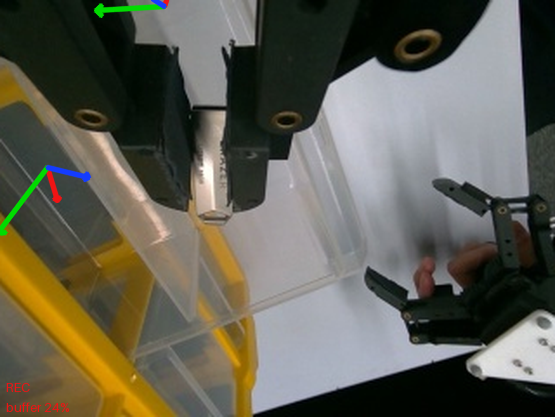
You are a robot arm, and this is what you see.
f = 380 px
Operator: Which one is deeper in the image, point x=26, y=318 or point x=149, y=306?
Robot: Point x=149, y=306 is the farther one.
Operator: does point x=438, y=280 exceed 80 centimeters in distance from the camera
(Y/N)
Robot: N
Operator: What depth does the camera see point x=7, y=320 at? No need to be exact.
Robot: It's 11 centimeters away.
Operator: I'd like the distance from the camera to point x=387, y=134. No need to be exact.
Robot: Approximately 34 centimeters.
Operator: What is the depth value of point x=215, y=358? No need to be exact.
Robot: Roughly 25 centimeters.
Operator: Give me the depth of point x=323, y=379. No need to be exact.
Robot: 49 centimeters, roughly.
